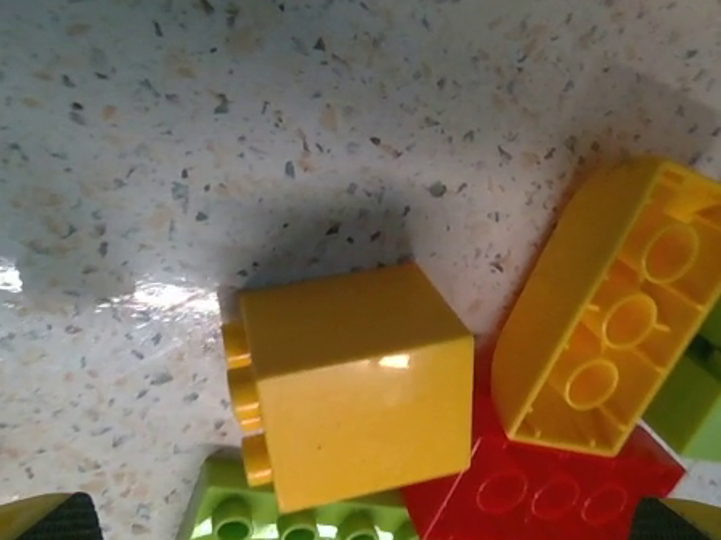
Q: Which is farther out, the yellow brick near (352, 383) or the spot at (100, 502)?
A. the yellow brick near (352, 383) B. the spot at (100, 502)
A: B. the spot at (100, 502)
Q: Which one is less deep in the scene, the spot at (44, 291) or the spot at (418, 531)?
A. the spot at (44, 291) B. the spot at (418, 531)
A: A. the spot at (44, 291)
Q: Let me know the depth of the spot at (521, 193).
A. 20 centimetres B. 13 centimetres
A: B. 13 centimetres
Q: Let me know the depth of the spot at (551, 286).
A. 19 centimetres B. 13 centimetres
A: B. 13 centimetres
Q: What's the z-distance of the spot at (453, 521) from the camera?
A. 28 centimetres B. 14 centimetres C. 56 centimetres
A: B. 14 centimetres
Q: Report the depth value at the spot at (29, 418).
A. 6 centimetres B. 13 centimetres C. 26 centimetres
A: B. 13 centimetres
Q: Work out how far the spot at (100, 502) is from the yellow brick near (352, 383).
A. 42 centimetres B. 8 centimetres C. 14 centimetres D. 24 centimetres
A: B. 8 centimetres
